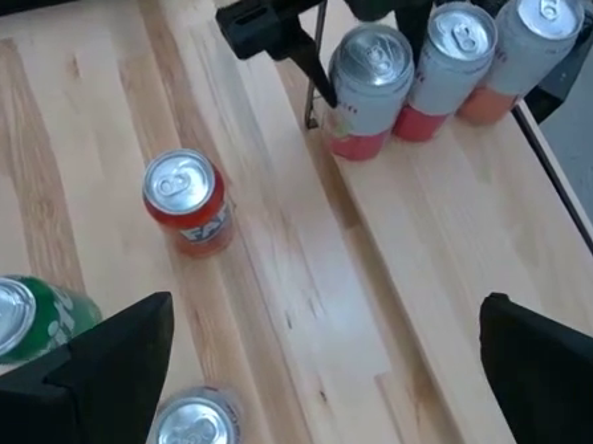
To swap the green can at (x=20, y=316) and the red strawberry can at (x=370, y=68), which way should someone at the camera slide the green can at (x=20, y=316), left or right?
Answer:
right
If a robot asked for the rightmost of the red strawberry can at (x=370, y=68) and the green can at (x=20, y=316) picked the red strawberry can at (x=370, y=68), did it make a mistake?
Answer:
no
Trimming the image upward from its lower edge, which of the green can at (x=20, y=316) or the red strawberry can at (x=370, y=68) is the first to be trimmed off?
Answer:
the green can
